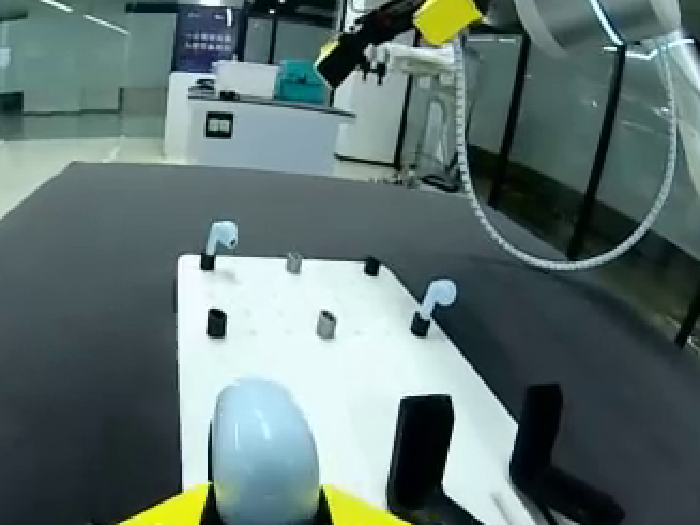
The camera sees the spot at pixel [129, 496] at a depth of 127 millimetres.
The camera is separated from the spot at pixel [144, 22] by 3843 millimetres.
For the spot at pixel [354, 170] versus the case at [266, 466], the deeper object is the spot at pixel [354, 170].
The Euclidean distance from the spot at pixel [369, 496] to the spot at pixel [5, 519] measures 132 millimetres.
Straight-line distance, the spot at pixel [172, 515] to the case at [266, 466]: 24 millimetres.
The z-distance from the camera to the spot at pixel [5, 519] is 98 millimetres.
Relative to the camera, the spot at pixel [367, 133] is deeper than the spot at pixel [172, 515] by 4432 millimetres.
